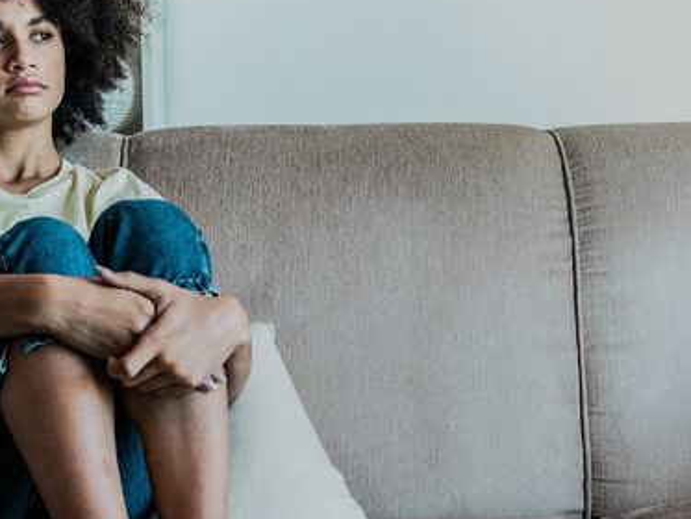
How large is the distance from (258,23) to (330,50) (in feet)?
0.50

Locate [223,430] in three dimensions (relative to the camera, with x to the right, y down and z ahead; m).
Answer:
(-0.11, 0.16, 1.23)

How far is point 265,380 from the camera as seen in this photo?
146 centimetres

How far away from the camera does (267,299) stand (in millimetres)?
1612

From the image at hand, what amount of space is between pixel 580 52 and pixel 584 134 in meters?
0.91

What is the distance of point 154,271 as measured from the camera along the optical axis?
130cm

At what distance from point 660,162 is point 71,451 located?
93cm

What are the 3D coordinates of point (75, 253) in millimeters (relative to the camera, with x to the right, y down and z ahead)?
(-257, -6, 1248)

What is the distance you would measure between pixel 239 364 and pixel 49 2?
25.0 inches

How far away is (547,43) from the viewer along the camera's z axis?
2.64 metres

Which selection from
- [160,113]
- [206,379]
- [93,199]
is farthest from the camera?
[160,113]

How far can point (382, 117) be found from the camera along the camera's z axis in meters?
2.62

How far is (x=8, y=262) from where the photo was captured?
123 cm

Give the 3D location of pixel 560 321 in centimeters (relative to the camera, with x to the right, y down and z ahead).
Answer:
(26, 8, 165)

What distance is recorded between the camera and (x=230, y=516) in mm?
1319

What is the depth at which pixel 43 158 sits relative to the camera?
1655 millimetres

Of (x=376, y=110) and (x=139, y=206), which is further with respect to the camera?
(x=376, y=110)

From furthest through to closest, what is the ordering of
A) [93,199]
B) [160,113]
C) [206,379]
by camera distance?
[160,113], [93,199], [206,379]

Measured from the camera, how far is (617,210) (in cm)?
170

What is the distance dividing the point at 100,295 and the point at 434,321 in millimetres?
552

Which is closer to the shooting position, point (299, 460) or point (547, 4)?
point (299, 460)

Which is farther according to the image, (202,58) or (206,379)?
(202,58)

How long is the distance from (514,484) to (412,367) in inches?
7.3
